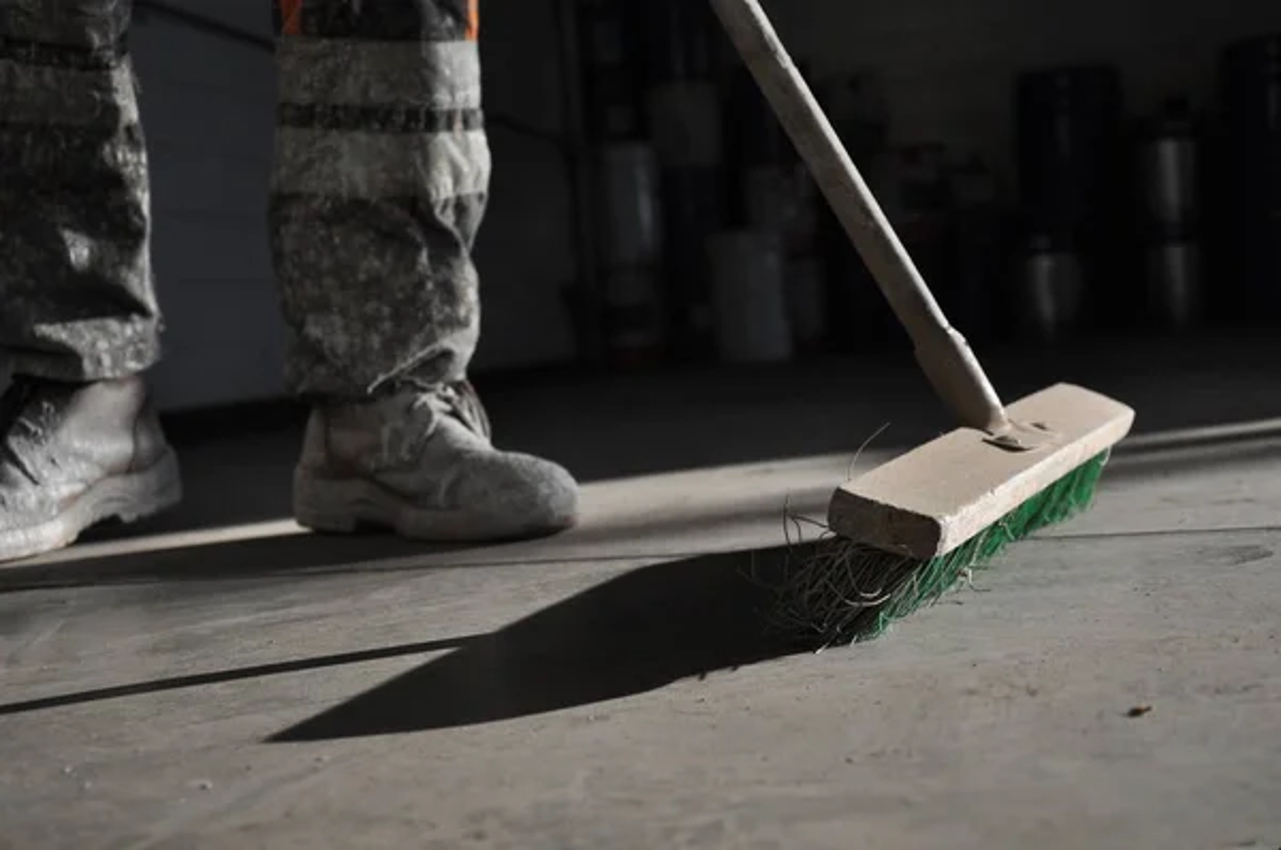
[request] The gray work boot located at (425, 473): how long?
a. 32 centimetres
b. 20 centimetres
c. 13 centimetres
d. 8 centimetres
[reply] a.
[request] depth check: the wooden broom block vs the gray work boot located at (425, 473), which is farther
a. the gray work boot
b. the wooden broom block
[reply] a.
